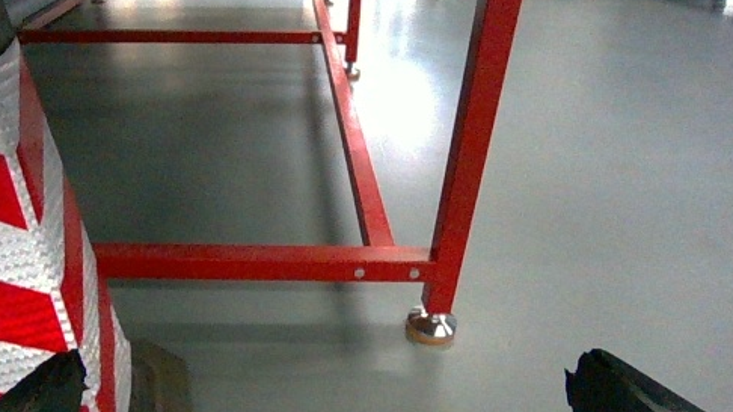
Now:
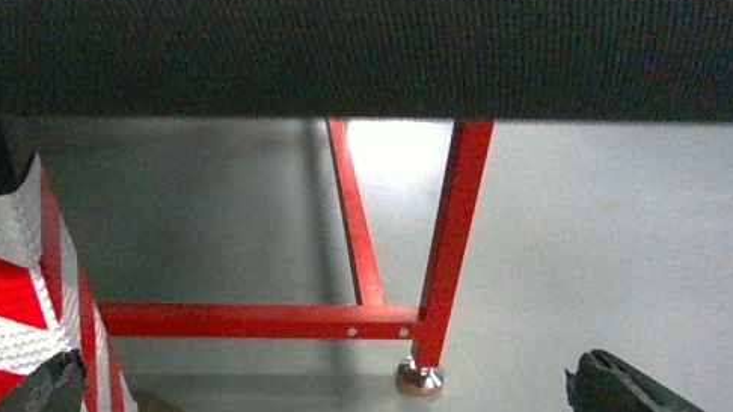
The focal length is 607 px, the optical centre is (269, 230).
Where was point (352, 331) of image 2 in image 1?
[359, 272]
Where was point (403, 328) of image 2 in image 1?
[414, 269]
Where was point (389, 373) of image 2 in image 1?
[398, 322]
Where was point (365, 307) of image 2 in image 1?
[373, 247]
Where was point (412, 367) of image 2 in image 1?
[423, 315]
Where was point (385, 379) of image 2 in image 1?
[394, 328]
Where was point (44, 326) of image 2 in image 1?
[22, 225]
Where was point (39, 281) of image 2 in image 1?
[17, 171]
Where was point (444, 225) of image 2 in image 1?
[459, 152]
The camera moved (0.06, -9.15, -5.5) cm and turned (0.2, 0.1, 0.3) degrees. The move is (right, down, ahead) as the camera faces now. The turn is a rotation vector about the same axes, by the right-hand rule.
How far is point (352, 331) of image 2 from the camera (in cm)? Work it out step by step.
In image 1: (359, 272)
Lens distortion: small
Corrected for the turn = (359, 272) rotated by (-0.2, -0.1, -0.3) degrees = (358, 274)
Parallax in y = 274 - 331 = -57 px
Pixels from centre = 274 - 230 = 44 px
Depth = (focal length * move down - pixels from centre * move ahead) / parallax = (607 * (-9.15) - 44 * (-5.5)) / (-57) = (-5554.05 - (-242)) / (-57) = -5312.05 / (-57) = 93.2 cm
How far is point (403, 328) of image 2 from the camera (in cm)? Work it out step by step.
In image 1: (414, 269)
Lens distortion: small
Corrected for the turn = (414, 269) rotated by (-0.2, -0.1, -0.3) degrees = (413, 270)
Parallax in y = 270 - 328 = -58 px
Pixels from centre = 270 - 230 = 40 px
Depth = (focal length * move down - pixels from centre * move ahead) / parallax = (607 * (-9.15) - 40 * (-5.5)) / (-58) = (-5554.05 - (-220)) / (-58) = -5334.05 / (-58) = 92.0 cm
